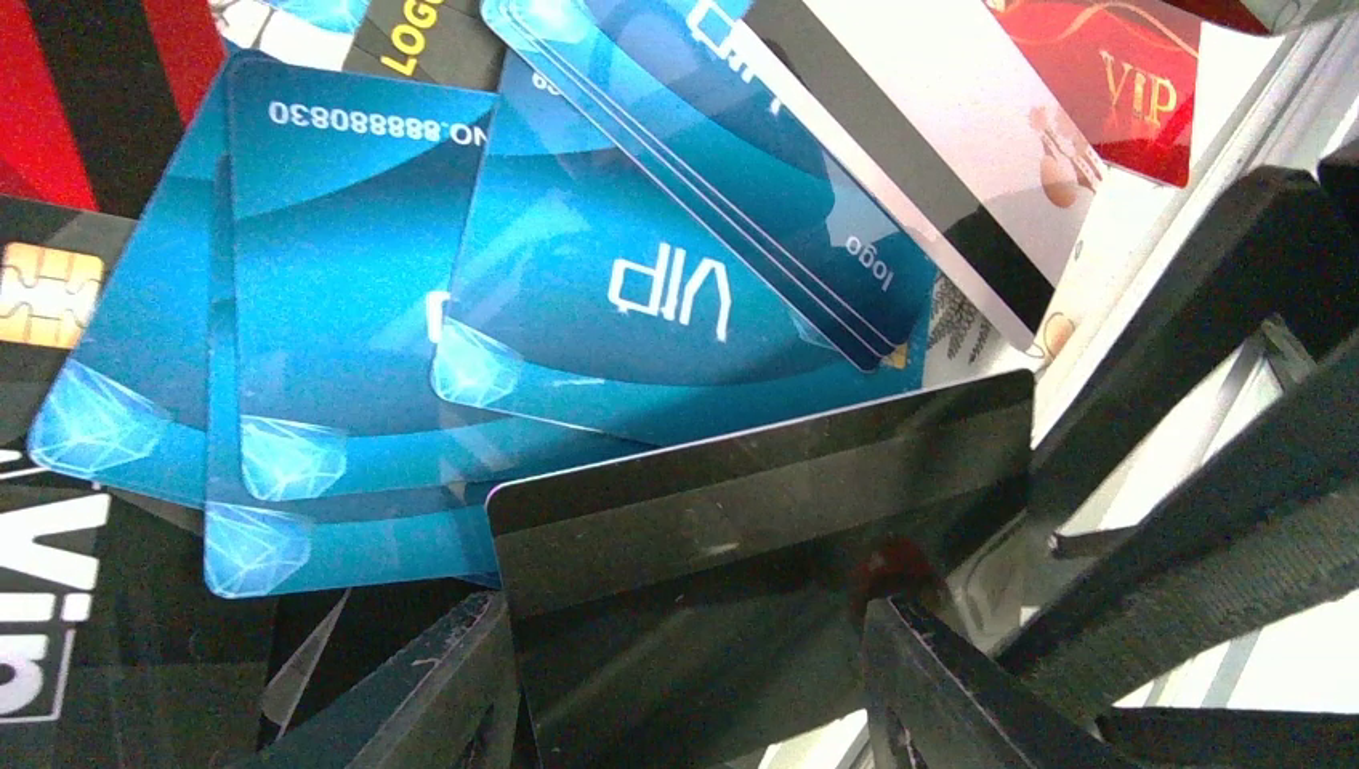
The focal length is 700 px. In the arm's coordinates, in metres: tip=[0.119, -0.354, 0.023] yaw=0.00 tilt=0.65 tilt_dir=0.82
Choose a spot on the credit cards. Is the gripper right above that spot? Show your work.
Credit cards: at (611, 306)
Spot straight below the gripper: (678, 622)
Error right in the image: about -0.008 m
Error up in the image: about 0.046 m
Image right, in the arm's axes = (cos(yaw), sin(yaw)) = (cos(0.00), sin(0.00)) = (1.000, 0.000)
Image up, in the arm's axes = (-sin(yaw), cos(yaw)) = (0.000, 1.000)
Move = error right * image right + error up * image up = -0.008 * (1.000, 0.000) + 0.046 * (0.000, 1.000) = (-0.008, 0.046) m
Target = tip + move = (0.119, -0.354) + (-0.008, 0.046) = (0.111, -0.308) m
Length of the move = sqrt((-0.008)^2 + 0.046^2) = 0.047 m
Lined up (within 0.02 m)? 0.047 >= 0.02, so no
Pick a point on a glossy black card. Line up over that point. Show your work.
Glossy black card: at (770, 527)
Spot straight below the gripper: (678, 622)
Error right in the image: about 0.013 m
Error up in the image: about 0.013 m
Image right, in the arm's axes = (cos(yaw), sin(yaw)) = (cos(0.00), sin(0.00)) = (1.000, 0.000)
Image up, in the arm's axes = (-sin(yaw), cos(yaw)) = (0.000, 1.000)
Move = error right * image right + error up * image up = 0.013 * (1.000, 0.000) + 0.013 * (0.000, 1.000) = (0.013, 0.013) m
Target = tip + move = (0.119, -0.354) + (0.013, 0.013) = (0.132, -0.341) m
Length of the move = sqrt(0.013^2 + 0.013^2) = 0.018 m
Lined up before the move (within 0.02 m)? 0.018 < 0.02, so yes
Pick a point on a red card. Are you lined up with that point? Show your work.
Red card: at (1124, 80)
Spot straight below the gripper: (678, 622)
Error right in the image: about 0.121 m
Error up in the image: about 0.106 m
Image right, in the arm's axes = (cos(yaw), sin(yaw)) = (cos(0.00), sin(0.00)) = (1.000, 0.000)
Image up, in the arm's axes = (-sin(yaw), cos(yaw)) = (0.000, 1.000)
Move = error right * image right + error up * image up = 0.121 * (1.000, 0.000) + 0.106 * (0.000, 1.000) = (0.121, 0.106) m
Target = tip + move = (0.119, -0.354) + (0.121, 0.106) = (0.240, -0.248) m
Length of the move = sqrt(0.121^2 + 0.106^2) = 0.161 m
Lined up (within 0.02 m)? 0.161 >= 0.02, so no
